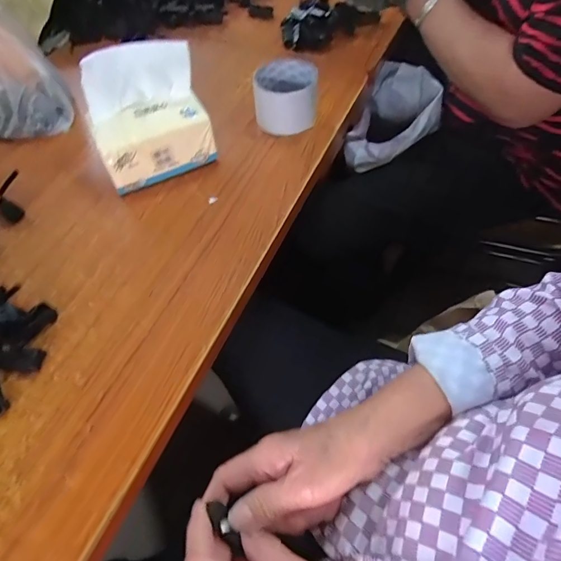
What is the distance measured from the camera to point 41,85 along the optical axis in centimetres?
53.0

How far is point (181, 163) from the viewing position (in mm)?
491

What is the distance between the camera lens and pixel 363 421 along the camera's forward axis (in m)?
0.281

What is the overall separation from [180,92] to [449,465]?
1.502ft

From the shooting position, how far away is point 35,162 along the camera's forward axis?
1.733 feet

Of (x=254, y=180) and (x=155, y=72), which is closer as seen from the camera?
(x=155, y=72)

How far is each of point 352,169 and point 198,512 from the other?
60.7 centimetres

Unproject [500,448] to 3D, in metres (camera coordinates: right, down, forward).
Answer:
(0.136, 0.103, 0.244)

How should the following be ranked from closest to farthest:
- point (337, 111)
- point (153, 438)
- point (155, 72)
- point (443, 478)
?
1. point (443, 478)
2. point (153, 438)
3. point (155, 72)
4. point (337, 111)

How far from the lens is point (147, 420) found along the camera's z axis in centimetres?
34.7

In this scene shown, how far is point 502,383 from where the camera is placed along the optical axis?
299 millimetres

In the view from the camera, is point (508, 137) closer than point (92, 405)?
No

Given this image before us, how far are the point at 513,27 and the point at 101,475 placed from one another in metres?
0.699

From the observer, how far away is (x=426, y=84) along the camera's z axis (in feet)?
2.500

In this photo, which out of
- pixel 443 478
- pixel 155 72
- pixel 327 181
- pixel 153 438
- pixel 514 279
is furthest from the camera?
pixel 514 279

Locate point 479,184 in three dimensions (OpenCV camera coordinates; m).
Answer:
(0.330, -0.160, 0.657)

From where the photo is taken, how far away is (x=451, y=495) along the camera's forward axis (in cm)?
24.0

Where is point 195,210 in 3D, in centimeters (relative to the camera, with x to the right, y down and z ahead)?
(-10.2, -8.3, 47.5)

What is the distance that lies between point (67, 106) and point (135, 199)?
0.682ft

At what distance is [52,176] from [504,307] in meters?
0.542

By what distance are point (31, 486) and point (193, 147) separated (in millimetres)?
380

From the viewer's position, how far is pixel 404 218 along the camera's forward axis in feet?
2.178
